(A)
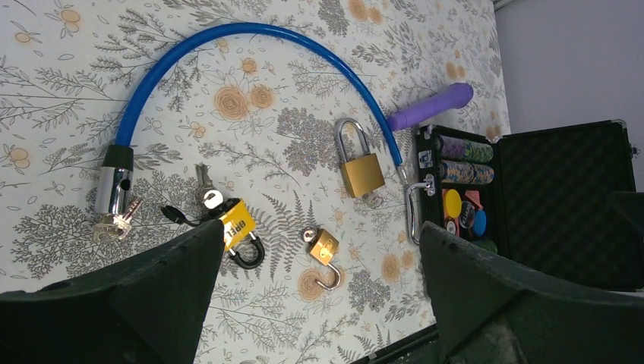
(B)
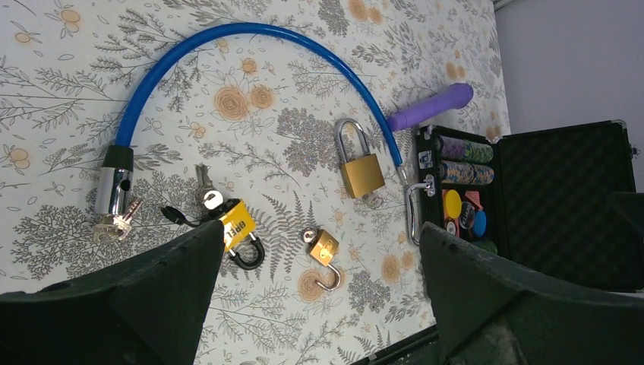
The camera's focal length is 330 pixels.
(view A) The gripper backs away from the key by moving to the right.
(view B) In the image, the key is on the left.
